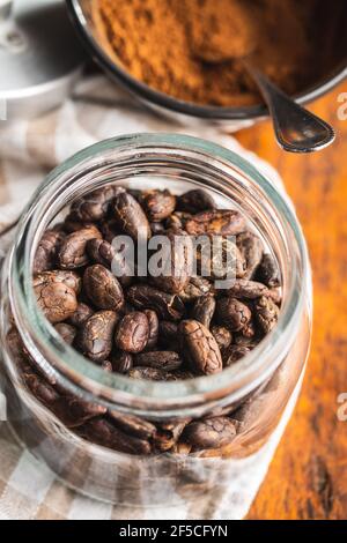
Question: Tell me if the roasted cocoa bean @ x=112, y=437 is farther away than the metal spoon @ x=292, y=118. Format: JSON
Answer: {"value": false}

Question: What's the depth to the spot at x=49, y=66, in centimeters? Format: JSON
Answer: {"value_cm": 52.1}

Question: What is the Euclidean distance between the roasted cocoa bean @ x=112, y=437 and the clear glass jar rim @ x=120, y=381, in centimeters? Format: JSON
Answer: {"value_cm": 3.4}

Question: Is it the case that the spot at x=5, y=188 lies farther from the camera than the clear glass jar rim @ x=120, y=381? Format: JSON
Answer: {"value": true}

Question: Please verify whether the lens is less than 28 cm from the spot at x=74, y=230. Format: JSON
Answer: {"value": false}

